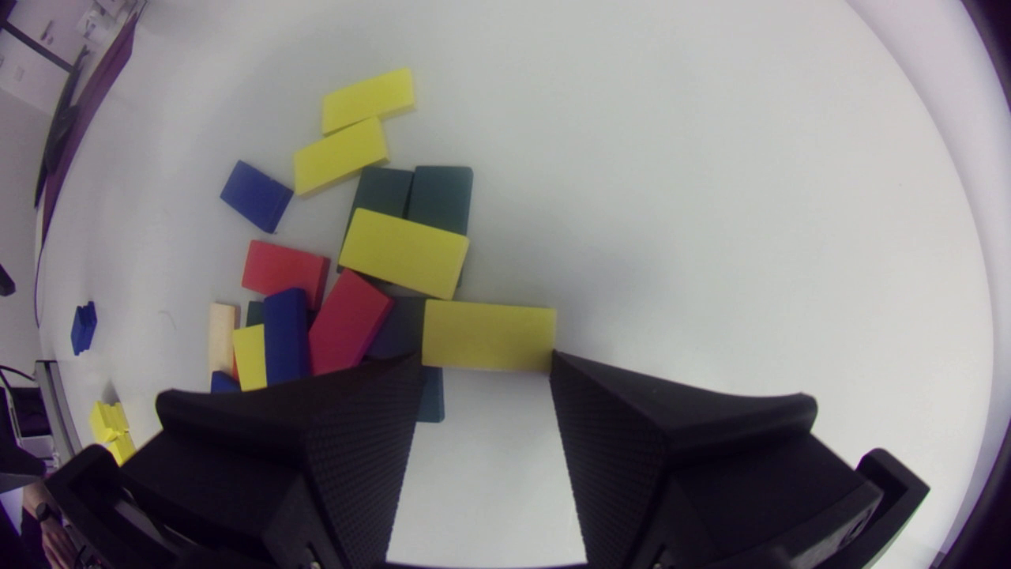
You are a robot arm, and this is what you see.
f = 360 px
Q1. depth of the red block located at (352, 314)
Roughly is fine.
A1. 0.11 m.

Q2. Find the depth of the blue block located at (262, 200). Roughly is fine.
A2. 0.13 m.

